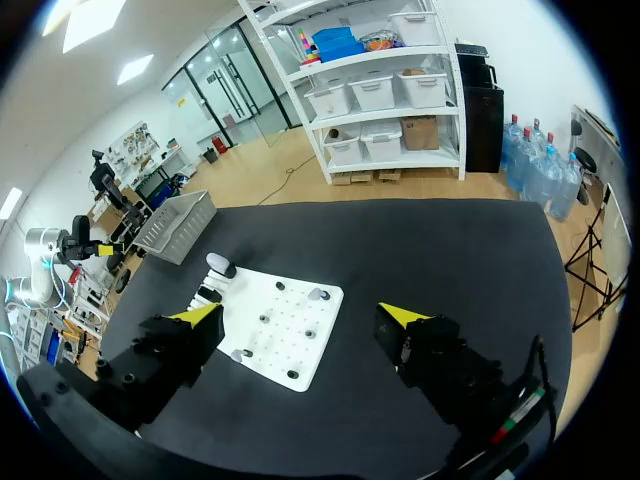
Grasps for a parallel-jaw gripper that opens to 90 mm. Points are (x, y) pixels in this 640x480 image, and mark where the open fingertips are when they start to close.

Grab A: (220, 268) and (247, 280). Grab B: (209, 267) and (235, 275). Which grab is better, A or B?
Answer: B

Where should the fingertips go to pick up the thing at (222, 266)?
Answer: [[217, 278], [229, 258]]

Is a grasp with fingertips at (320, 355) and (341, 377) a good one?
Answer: No

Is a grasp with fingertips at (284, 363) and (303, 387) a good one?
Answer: Yes

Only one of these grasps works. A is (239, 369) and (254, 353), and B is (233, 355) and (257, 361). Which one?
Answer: B

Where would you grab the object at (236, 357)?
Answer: [[239, 349], [251, 366]]

